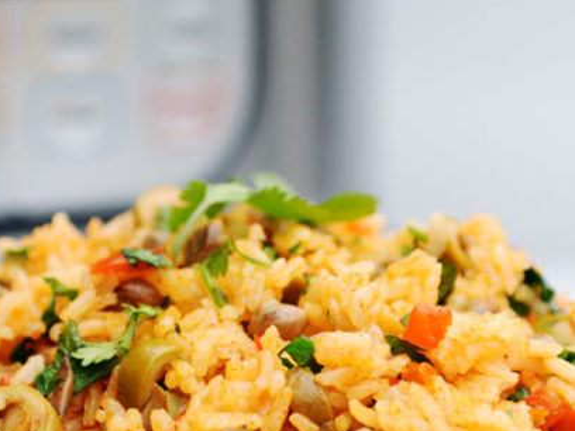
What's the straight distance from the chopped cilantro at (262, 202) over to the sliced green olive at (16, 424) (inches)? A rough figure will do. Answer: 3
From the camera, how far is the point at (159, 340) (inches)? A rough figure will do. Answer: 15
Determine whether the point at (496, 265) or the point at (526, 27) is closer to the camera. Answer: point at (496, 265)
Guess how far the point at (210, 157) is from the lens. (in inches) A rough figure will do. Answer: 23
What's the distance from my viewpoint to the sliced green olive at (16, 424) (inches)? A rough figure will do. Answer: 15
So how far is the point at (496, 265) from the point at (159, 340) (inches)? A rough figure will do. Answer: 3
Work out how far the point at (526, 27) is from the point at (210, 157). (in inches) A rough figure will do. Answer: 6
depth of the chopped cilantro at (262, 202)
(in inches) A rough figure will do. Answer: 16
